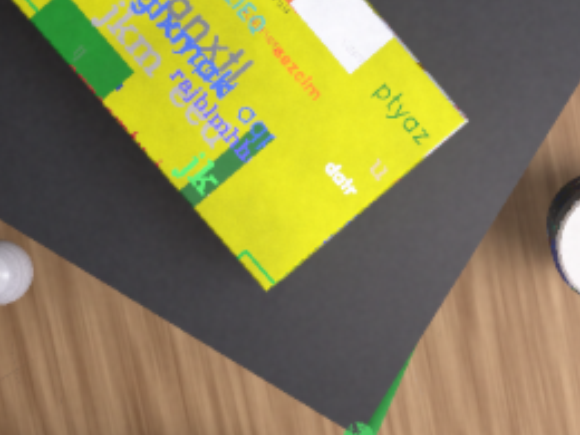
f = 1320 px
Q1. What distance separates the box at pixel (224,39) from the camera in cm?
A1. 51.0 cm

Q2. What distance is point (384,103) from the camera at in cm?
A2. 50.2 cm

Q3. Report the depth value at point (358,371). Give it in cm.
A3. 55.0 cm

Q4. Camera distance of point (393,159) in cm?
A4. 50.3 cm

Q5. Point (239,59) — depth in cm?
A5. 51.0 cm

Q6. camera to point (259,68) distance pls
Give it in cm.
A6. 50.9 cm

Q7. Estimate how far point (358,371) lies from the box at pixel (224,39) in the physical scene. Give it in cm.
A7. 14.6 cm

